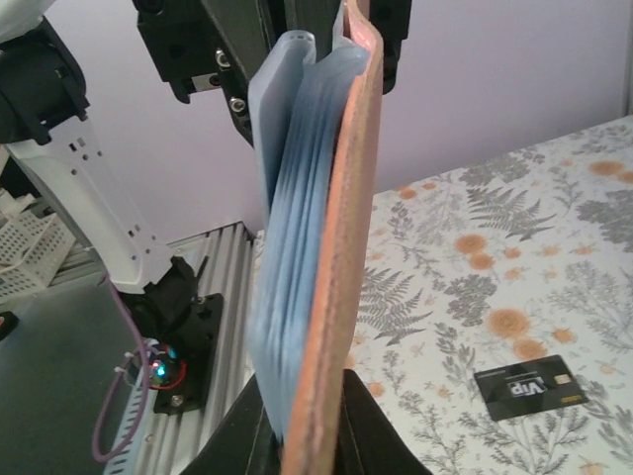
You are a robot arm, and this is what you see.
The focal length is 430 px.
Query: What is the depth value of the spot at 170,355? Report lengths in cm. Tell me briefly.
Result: The depth of the spot at 170,355 is 53.6cm.
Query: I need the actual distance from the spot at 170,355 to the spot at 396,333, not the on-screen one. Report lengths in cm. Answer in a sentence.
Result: The spot at 170,355 and the spot at 396,333 sit about 28.6cm from each other.
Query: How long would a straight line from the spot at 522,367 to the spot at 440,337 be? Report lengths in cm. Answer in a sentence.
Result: A straight line from the spot at 522,367 to the spot at 440,337 would be 8.8cm long.
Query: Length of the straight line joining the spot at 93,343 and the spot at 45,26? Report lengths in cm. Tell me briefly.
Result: Straight-line distance, the spot at 93,343 to the spot at 45,26: 49.3cm.
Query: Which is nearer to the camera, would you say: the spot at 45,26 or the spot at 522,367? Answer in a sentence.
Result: The nearer to the camera, of the spot at 45,26 and the spot at 522,367, is the spot at 45,26.
